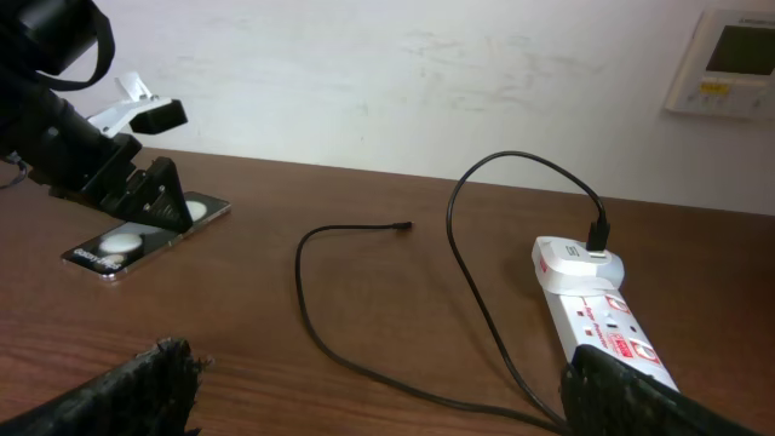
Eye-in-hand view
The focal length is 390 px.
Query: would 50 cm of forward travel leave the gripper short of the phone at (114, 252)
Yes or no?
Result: No.
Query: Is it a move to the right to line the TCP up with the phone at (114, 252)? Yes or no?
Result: No.
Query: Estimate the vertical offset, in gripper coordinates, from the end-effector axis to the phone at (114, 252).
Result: 12.5 cm down.
